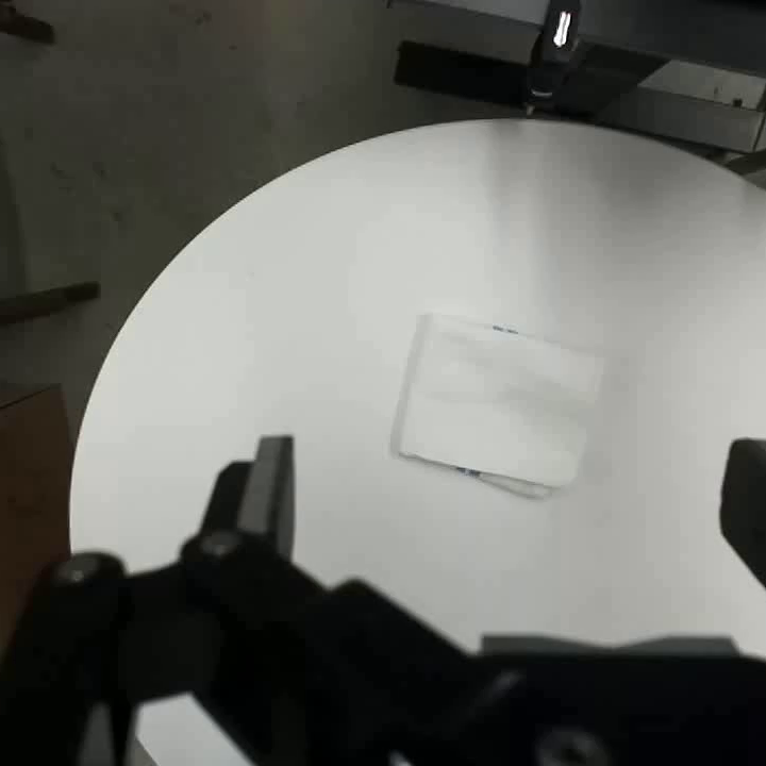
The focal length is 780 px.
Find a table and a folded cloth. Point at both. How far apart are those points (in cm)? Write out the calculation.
Table: pixel (272, 319), depth ≈ 77.0 cm
Folded cloth: pixel (500, 404), depth ≈ 74.0 cm
Difference in the image plane ≈ 23.5 cm
Depth difference = 77.0 − 74.0 = 3.0 cm
Straight-line distance = √(difference in the image plane² + depth difference²) = √(23.5² + 3.0²) = 23.7 cm
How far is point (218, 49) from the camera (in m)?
1.569
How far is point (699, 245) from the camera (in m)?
0.696
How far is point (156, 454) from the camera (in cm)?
82.3
